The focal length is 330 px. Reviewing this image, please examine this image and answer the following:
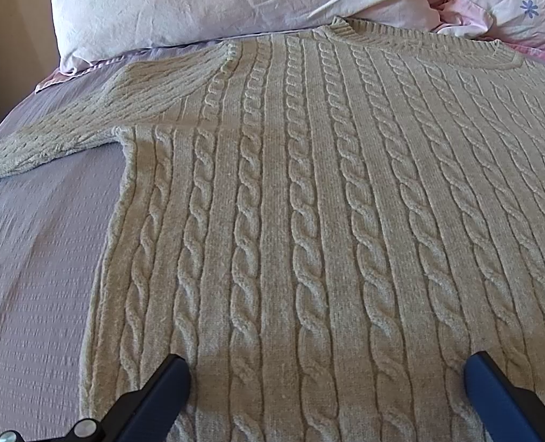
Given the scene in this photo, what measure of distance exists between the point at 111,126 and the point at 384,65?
0.742 feet

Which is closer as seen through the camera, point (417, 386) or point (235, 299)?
point (417, 386)

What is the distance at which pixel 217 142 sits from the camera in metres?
0.196

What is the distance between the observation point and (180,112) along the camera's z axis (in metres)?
0.228

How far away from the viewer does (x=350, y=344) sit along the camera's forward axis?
0.364ft

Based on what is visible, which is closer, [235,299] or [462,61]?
[235,299]

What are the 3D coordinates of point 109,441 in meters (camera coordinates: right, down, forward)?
(-0.045, 0.052, 0.062)

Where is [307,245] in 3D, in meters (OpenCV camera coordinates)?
(0.015, 0.011, 0.141)

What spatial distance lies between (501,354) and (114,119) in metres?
0.307

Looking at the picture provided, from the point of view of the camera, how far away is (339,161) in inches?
6.76

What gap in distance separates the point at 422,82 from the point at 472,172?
107 millimetres

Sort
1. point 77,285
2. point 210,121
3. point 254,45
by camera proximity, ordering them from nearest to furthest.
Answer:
point 77,285, point 210,121, point 254,45

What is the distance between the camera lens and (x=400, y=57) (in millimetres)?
254

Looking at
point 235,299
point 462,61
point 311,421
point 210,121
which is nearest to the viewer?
point 311,421

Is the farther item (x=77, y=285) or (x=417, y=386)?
(x=77, y=285)

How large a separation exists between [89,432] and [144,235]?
10.5 cm

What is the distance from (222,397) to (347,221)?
0.092m

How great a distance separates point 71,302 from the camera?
0.151m

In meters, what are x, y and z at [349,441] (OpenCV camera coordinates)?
(0.023, 0.073, 0.090)

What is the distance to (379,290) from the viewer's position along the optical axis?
12.3 centimetres

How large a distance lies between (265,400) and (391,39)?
336 millimetres

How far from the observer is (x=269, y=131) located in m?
0.197

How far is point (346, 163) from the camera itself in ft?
0.558
